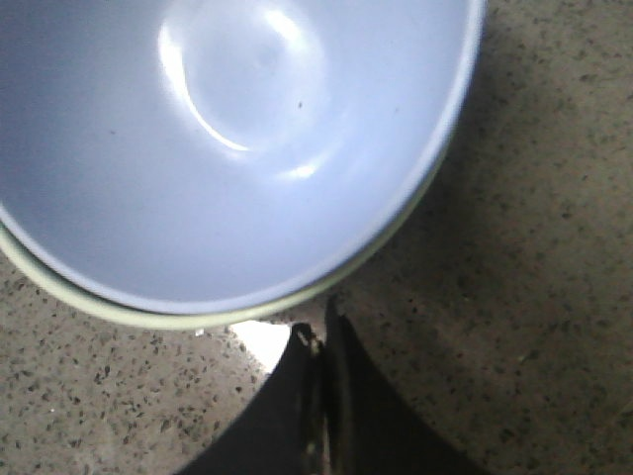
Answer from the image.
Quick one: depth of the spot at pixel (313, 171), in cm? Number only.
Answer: 14.5
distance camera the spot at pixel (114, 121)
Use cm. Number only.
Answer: 15.1
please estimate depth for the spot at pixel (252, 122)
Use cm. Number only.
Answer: 15.9
